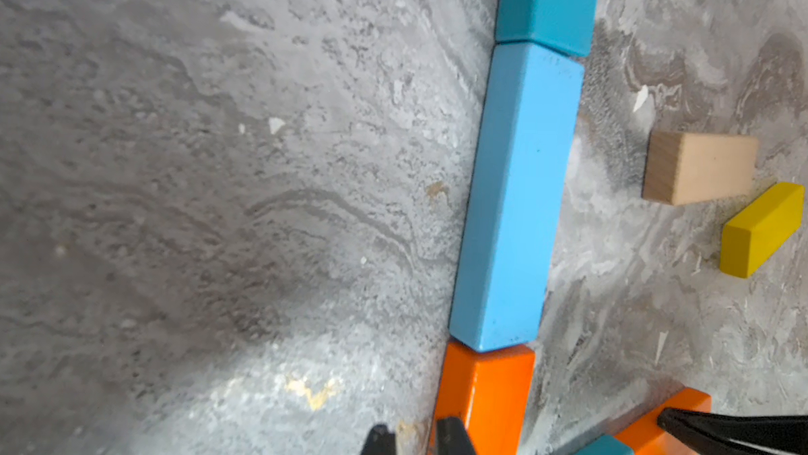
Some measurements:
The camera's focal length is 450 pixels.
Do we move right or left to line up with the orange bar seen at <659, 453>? right
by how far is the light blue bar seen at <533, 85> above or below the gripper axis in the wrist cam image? up 52 millimetres
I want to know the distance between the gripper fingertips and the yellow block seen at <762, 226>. about 269 millimetres
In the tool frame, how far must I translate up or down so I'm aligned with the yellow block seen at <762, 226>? down 55 millimetres
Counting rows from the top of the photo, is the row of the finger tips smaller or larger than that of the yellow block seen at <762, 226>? larger
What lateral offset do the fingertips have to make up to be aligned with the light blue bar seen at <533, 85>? right 34 millimetres
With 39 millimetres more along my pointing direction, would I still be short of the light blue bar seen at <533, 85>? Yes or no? yes
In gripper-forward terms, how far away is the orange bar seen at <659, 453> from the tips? about 86 millimetres
